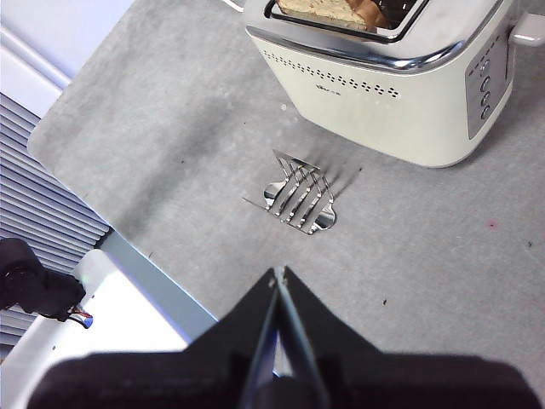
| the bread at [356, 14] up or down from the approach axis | up |
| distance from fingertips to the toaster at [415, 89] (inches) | 9.8 |
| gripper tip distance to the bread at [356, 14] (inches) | 11.0 |
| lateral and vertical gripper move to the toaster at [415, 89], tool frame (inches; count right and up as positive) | [4.3, 1.8] |
